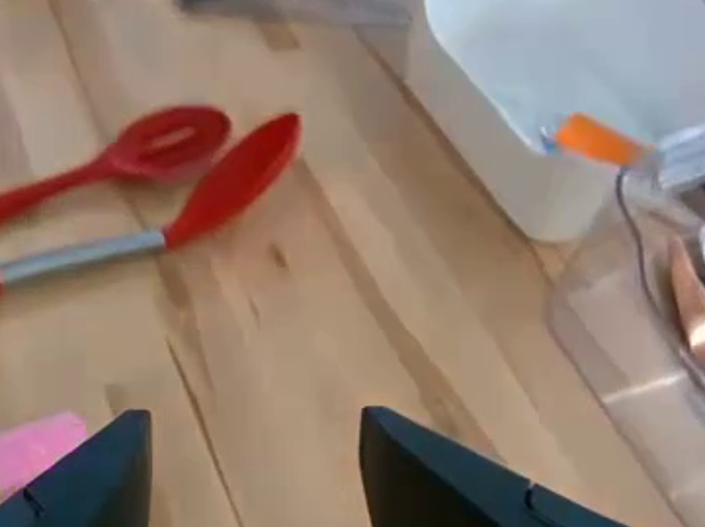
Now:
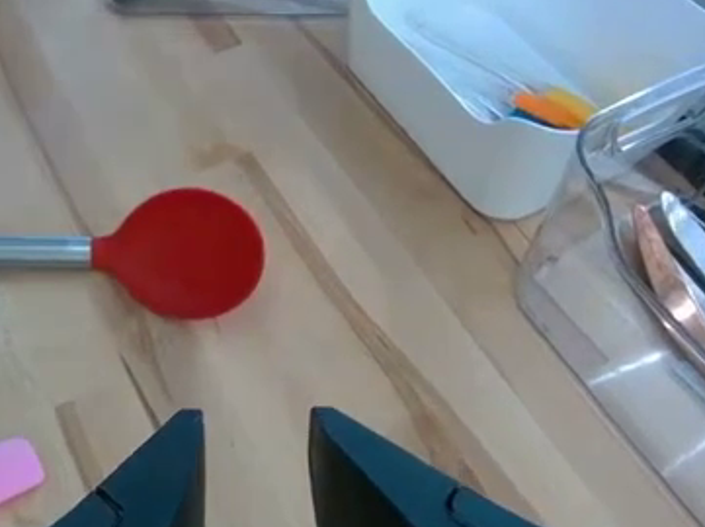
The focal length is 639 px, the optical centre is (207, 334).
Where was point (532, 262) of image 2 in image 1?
[565, 284]
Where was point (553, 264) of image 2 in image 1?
[586, 287]
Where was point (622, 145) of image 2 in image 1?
[663, 181]
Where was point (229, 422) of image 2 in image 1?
[264, 413]
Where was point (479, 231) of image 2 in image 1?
[517, 251]
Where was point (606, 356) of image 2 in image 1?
[625, 378]
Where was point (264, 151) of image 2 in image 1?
[315, 156]
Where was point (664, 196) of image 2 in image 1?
[704, 229]
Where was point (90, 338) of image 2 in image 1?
[141, 325]
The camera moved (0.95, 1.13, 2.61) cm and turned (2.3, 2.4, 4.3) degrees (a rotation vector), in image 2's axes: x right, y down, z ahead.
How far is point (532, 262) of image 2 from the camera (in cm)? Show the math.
In image 1: (565, 284)
Lens distortion: small
Corrected for the turn = (565, 284) rotated by (-2.3, -2.4, -4.3) degrees = (526, 286)
Parallax in y = 286 − 262 = 24 px
Pixels from centre = 286 − 334 = -48 px
Depth = (focal length × move down − pixels from centre × move ahead) / parallax = (639 × 1.13 − (-48) × 2.61) / 24 = (722.07 − (-125.28)) / 24 = 847.35 / 24 = 35.3 cm
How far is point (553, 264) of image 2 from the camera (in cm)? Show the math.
In image 1: (586, 287)
Lens distortion: small
Corrected for the turn = (586, 287) rotated by (-2.3, -2.4, -4.3) degrees = (546, 287)
Parallax in y = 287 − 264 = 23 px
Pixels from centre = 287 − 334 = -47 px
Depth = (focal length × move down − pixels from centre × move ahead) / parallax = (639 × 1.13 − (-47) × 2.61) / 23 = (722.07 − (-122.67)) / 23 = 844.74 / 23 = 36.7 cm
